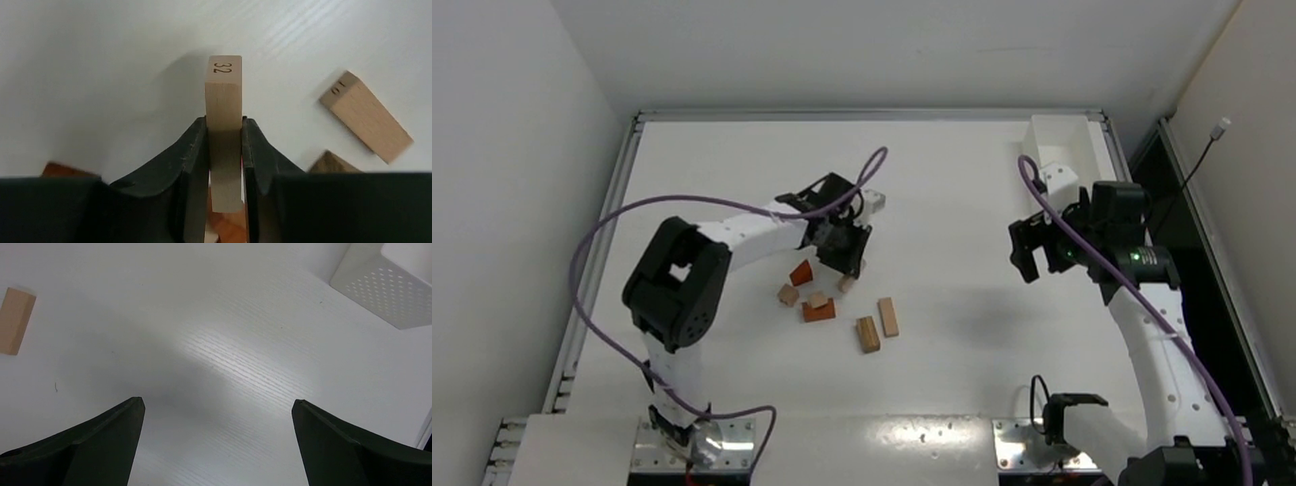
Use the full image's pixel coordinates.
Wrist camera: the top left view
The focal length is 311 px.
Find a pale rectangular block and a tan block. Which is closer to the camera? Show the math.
Pale rectangular block: pixel (223, 89), depth ≈ 11.9 cm
Tan block: pixel (365, 115), depth ≈ 19.1 cm
Depths: 11.9 < 19.1
Answer: pale rectangular block
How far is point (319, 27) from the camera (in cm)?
17.3
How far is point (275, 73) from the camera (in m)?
0.178
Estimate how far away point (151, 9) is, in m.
0.147
